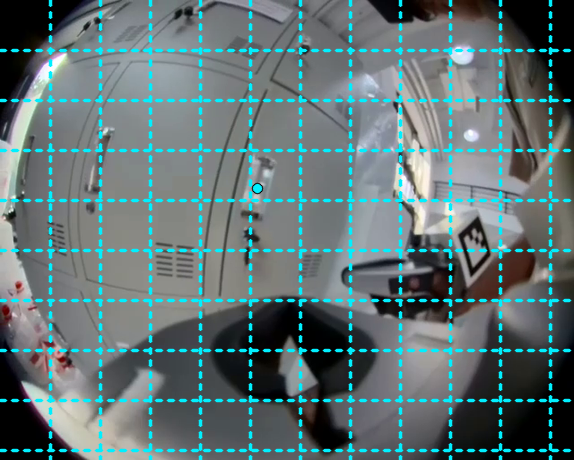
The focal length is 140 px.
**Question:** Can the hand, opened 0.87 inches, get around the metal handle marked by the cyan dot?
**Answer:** no

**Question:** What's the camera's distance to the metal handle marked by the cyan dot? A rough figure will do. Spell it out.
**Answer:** nine inches

